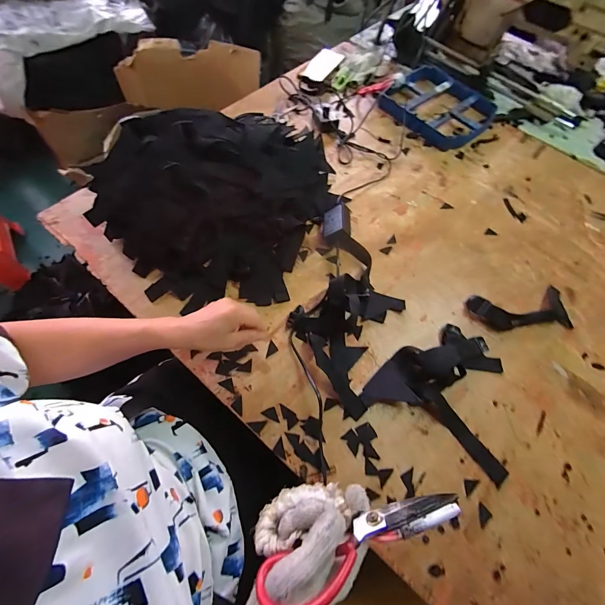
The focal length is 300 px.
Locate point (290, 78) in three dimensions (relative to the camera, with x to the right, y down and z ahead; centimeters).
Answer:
(-3.2, -58.3, 78.7)

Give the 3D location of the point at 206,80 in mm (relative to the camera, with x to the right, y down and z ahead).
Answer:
(-351, -808, 1101)

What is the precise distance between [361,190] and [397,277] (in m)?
0.218

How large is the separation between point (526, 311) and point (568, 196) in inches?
14.00

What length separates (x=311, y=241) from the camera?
582 millimetres

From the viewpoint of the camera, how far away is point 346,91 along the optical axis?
2.587 feet

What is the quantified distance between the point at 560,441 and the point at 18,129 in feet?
6.991

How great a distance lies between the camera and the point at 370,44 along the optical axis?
3.018 feet

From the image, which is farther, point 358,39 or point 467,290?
point 358,39

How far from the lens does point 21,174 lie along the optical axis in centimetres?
144.7

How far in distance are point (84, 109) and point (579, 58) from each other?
1701 mm

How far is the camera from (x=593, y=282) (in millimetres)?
586

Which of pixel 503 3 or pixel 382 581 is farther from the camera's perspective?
pixel 503 3

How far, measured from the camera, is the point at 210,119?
0.480 meters

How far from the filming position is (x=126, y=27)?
3.989 ft

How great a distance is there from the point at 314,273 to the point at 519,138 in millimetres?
684

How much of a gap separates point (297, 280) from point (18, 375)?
379 millimetres

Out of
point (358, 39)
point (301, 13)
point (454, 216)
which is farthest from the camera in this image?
point (301, 13)

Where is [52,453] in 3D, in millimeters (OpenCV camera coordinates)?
(-172, 104, 208)

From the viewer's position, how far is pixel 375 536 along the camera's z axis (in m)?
0.285

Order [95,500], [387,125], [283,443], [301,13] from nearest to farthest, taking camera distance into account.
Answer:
[95,500] → [283,443] → [387,125] → [301,13]

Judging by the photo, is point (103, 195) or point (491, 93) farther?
point (491, 93)

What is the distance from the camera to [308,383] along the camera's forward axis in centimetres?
46.7
